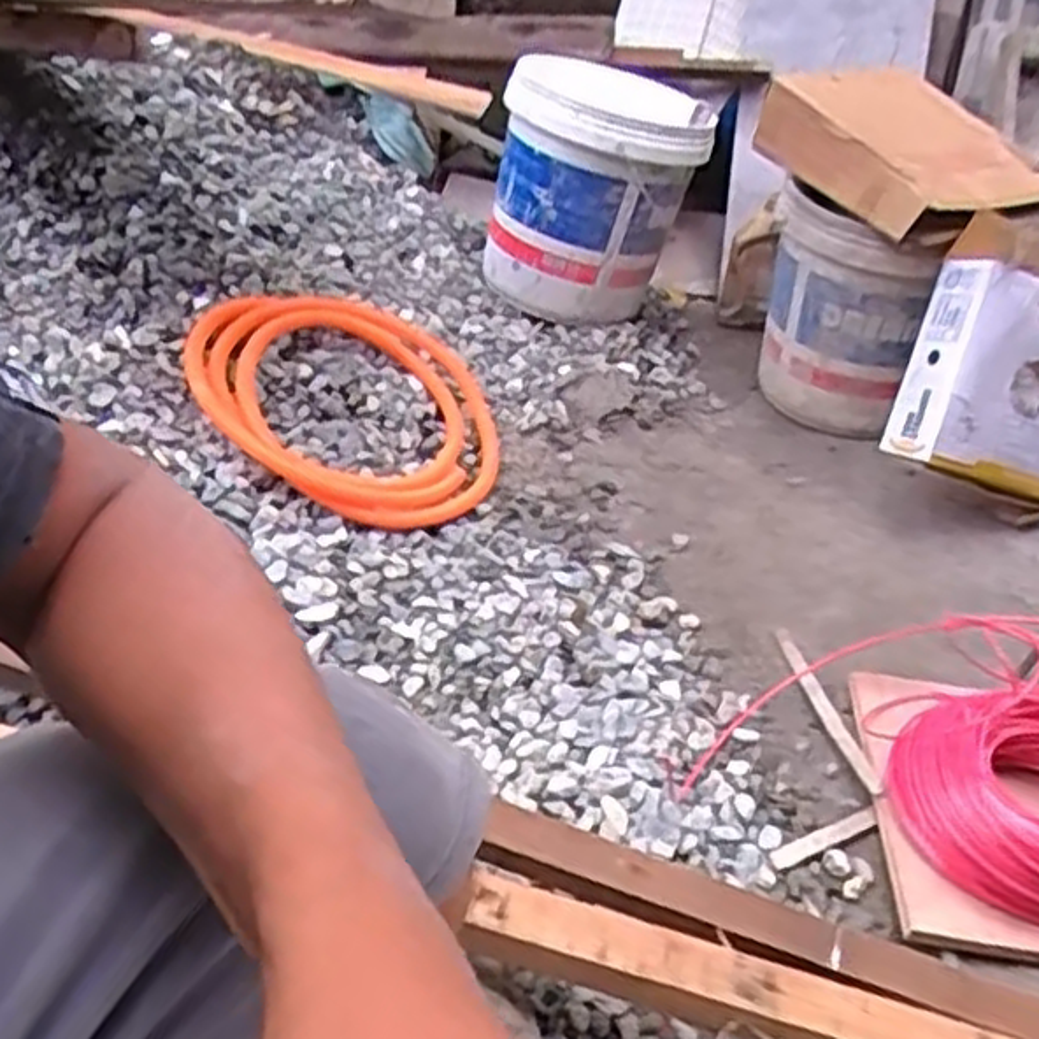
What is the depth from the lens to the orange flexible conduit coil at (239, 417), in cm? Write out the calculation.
Edge pixels: (204, 311), (487, 498)
True size across the view ≈ 43.2 cm
Size in pixels = √((487 − 204)² + (498 − 311)²) = 339 px
Focal length ≈ 1080 px
Distance from the camera = focal length × true size / size in pixels = 1080 × 43.2 / 339 = 137.6 cm
